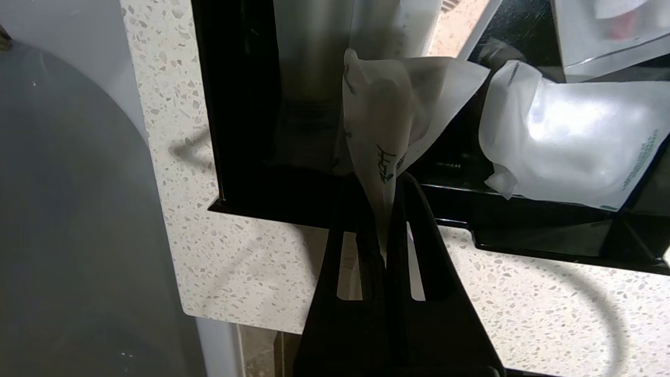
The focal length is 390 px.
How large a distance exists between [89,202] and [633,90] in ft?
3.602

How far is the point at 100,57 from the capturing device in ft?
1.554

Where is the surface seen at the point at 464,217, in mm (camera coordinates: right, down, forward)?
(63, 14, 185)

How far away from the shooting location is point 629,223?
0.600 feet

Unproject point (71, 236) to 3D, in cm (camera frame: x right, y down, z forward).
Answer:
(-70.8, 12.9, 104.8)

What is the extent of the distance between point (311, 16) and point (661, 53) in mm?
138

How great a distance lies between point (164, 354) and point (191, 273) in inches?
47.53

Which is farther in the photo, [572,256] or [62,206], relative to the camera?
[62,206]

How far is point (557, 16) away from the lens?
154 mm

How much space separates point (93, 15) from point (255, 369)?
645 millimetres

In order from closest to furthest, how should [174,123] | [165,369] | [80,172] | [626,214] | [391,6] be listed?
[391,6] < [626,214] < [174,123] < [80,172] < [165,369]

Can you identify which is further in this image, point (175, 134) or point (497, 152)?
point (175, 134)

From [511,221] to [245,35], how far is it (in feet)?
0.505

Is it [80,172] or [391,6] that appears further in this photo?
[80,172]

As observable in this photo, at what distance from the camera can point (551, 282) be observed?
23.6cm

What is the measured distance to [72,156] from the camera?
869 mm

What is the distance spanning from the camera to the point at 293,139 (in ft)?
0.611

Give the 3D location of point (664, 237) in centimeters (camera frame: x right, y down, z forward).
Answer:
(14.3, 2.1, 16.1)

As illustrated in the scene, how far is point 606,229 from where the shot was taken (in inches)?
7.12

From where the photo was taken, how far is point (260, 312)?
0.292m

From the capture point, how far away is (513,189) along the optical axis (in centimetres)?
16.5

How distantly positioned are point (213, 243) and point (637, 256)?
241mm

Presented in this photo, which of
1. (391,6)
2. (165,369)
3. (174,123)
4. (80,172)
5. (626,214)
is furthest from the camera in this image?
(165,369)
